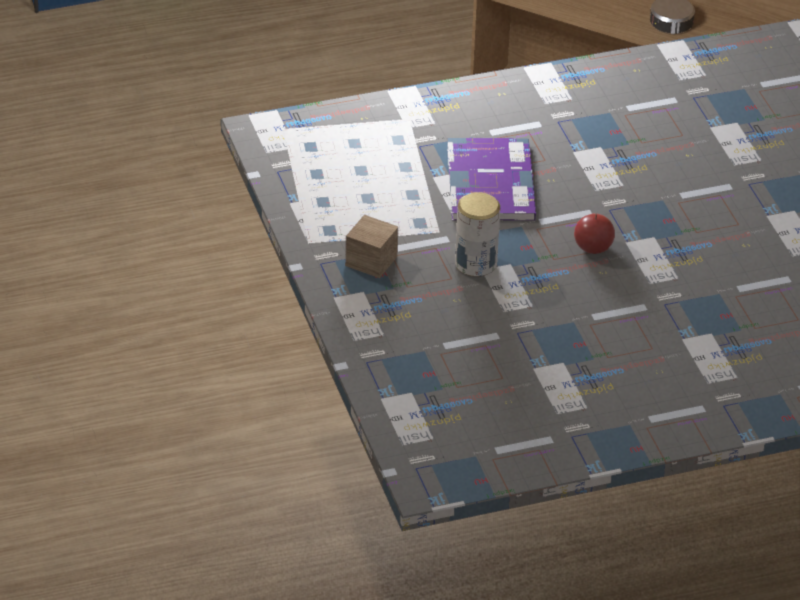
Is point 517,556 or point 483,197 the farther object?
point 517,556

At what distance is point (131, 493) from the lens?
5.571m

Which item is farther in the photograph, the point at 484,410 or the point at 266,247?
the point at 266,247

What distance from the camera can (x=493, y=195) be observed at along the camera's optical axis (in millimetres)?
5119

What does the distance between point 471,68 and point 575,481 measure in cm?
186.2

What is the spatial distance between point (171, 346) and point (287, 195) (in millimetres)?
814

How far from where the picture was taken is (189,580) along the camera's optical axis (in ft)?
17.764

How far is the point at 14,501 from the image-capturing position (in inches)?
218.45

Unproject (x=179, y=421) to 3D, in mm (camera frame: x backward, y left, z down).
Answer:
(-5714, 394, 217)

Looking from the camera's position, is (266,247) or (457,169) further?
(266,247)

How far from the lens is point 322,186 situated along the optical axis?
16.896ft

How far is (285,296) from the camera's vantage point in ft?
19.626

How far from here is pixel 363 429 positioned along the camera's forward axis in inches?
185.71

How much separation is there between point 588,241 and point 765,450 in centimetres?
48.3

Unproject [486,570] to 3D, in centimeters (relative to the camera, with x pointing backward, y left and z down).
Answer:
(-545.0, -14.7, 46.1)

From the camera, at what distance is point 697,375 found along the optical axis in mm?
4826

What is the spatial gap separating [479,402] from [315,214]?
19.86 inches
